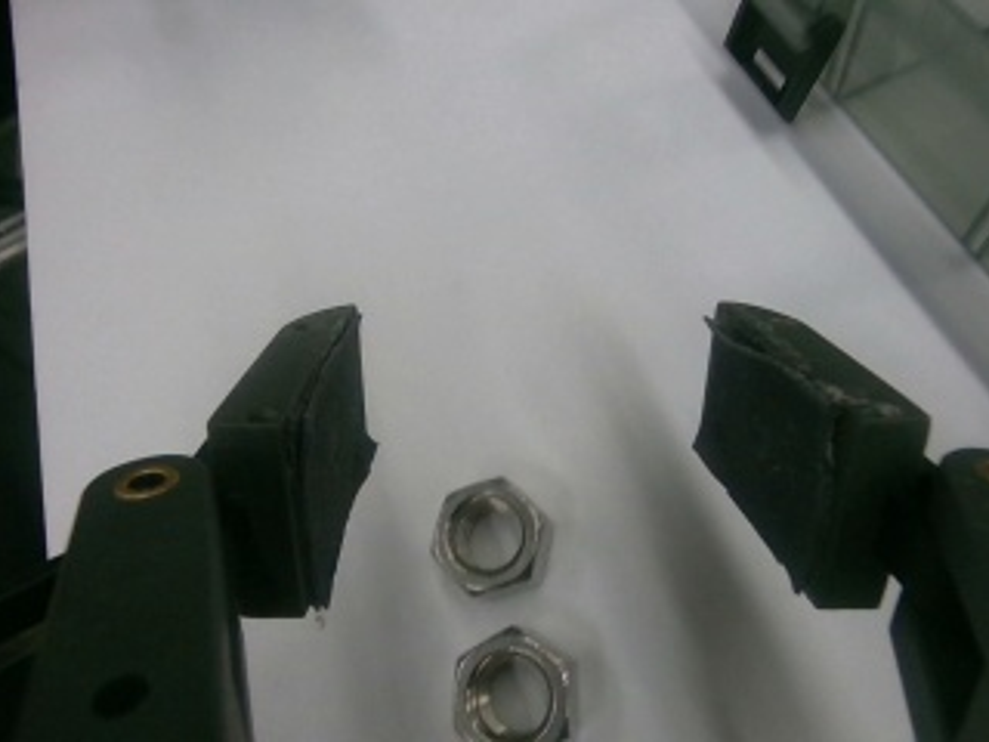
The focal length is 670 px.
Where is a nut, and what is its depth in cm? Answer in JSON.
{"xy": [514, 650], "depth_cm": 11.6}
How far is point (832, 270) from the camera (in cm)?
14.0
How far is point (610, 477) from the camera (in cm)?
13.5
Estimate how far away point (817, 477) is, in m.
0.076
